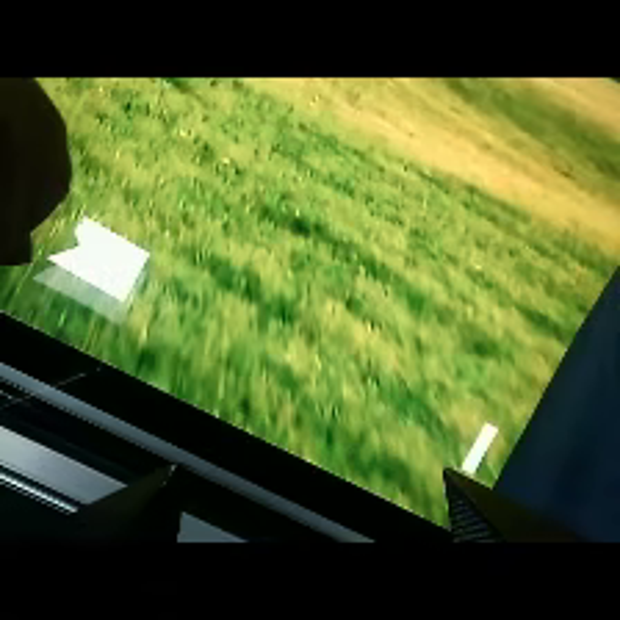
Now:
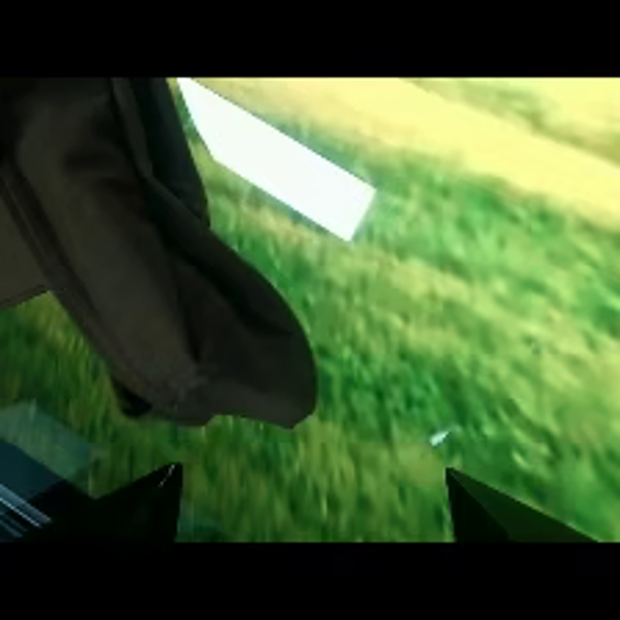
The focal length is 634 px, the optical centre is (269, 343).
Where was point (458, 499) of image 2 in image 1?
on the gripper
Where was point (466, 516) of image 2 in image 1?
on the gripper
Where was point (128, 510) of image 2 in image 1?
on the gripper
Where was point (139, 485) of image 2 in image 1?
on the gripper
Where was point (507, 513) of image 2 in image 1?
on the gripper
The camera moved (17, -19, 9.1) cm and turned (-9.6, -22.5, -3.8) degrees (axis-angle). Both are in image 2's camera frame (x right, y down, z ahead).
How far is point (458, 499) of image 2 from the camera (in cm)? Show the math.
Match in image 1: it moves with the camera, so can't triangulate
Depth by eye ≈ 17.9 cm
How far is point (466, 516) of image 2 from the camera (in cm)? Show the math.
Match in image 1: it moves with the camera, so can't triangulate
Depth by eye ≈ 17.2 cm
